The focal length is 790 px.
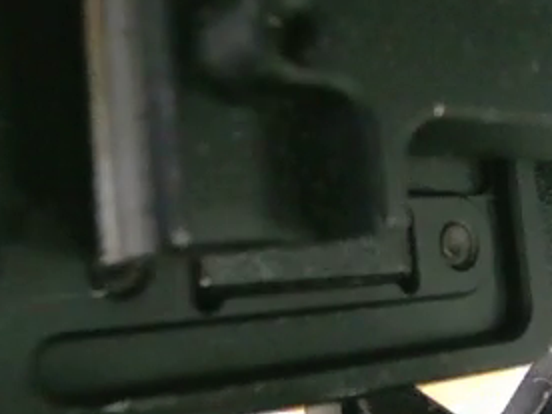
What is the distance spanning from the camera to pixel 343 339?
72mm

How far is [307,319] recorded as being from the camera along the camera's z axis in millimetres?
71

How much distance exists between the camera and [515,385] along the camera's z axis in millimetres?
375

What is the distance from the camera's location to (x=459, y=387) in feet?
1.217

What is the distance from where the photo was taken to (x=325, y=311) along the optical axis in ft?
0.234

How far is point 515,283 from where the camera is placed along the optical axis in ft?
0.272
